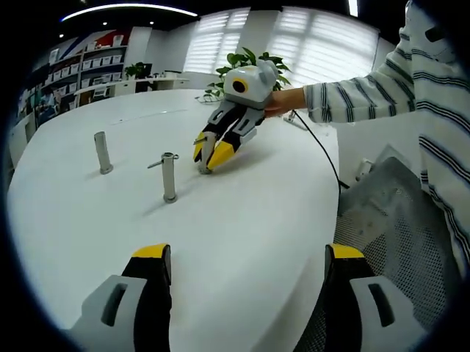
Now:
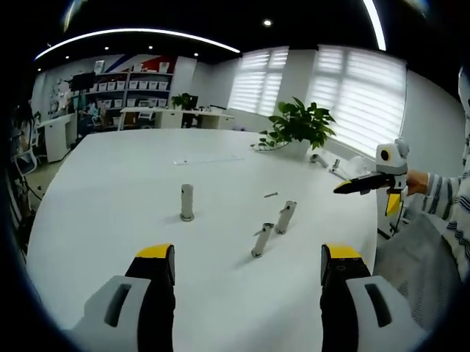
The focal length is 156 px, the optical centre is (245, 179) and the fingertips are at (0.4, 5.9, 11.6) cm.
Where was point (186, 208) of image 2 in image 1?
[103, 159]
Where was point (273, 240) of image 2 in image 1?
[193, 181]
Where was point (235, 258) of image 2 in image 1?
[146, 204]
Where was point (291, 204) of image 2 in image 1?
[210, 134]
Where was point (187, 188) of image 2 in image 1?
[99, 135]
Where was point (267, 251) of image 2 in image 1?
[184, 195]
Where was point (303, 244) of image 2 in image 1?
[235, 186]
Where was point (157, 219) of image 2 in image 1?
[78, 177]
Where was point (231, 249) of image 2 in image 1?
[143, 195]
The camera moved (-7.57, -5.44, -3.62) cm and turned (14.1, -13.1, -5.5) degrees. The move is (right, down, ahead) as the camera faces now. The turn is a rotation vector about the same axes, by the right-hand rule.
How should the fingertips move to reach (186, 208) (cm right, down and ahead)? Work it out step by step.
Match in image 1: (103, 159)
Lens distortion: too large to triangulate
Depth ≈ 24.7 cm
Right of the camera ≈ -9.9 cm
Down from the camera ≈ 4.9 cm
Offset = (right, down, depth) − fingertips = (-9.9, 4.9, 24.7) − (0.4, 5.9, 11.6) = (-10.3, -1.0, 13.1) cm
Between the fingers? no
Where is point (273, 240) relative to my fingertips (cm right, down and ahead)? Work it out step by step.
Match in image 1: (193, 181)
Lens distortion: too large to triangulate
Depth ≈ 26.2 cm
Right of the camera ≈ 5.0 cm
Down from the camera ≈ 11.0 cm
Offset = (right, down, depth) − fingertips = (5.0, 11.0, 26.2) − (0.4, 5.9, 11.6) = (4.6, 5.1, 14.6) cm
Between the fingers? no
